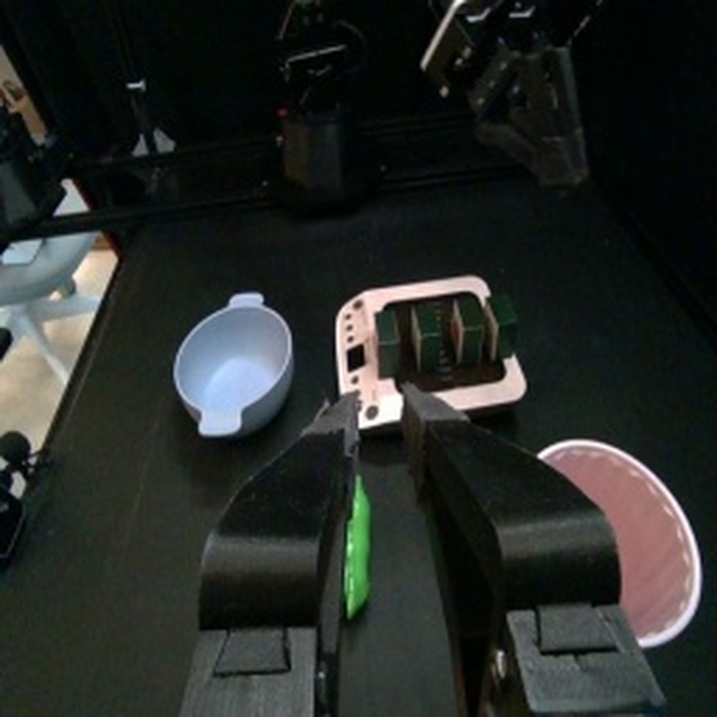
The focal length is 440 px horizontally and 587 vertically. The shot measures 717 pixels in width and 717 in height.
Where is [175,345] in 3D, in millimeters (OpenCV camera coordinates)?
(-223, -9, 528)

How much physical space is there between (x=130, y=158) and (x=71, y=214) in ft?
0.390

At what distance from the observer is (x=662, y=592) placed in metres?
0.263

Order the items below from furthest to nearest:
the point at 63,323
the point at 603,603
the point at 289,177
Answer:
1. the point at 63,323
2. the point at 289,177
3. the point at 603,603

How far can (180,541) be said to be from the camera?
38.4 cm

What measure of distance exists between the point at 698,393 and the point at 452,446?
45.7 centimetres

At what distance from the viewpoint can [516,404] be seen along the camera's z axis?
44.3cm

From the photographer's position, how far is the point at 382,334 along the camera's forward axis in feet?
1.396

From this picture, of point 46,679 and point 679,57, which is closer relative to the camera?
point 46,679

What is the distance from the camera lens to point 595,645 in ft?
0.220

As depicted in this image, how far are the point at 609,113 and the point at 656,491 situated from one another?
1.571 ft

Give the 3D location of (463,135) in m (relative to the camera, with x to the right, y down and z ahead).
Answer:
(0.171, -0.273, 0.726)

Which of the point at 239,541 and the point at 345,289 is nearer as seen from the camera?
the point at 239,541

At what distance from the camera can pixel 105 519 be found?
0.399 metres

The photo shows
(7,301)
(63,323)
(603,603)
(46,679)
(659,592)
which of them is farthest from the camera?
(63,323)

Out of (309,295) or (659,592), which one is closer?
(659,592)

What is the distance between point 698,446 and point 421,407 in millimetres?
405

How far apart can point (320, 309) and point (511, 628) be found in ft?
1.602

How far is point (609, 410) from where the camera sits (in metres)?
0.430

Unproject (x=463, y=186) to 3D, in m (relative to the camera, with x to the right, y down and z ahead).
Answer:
(0.160, -0.198, 0.685)

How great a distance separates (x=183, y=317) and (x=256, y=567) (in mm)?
532

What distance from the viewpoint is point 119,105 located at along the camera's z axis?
2.376ft

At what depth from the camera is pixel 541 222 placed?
24.29 inches
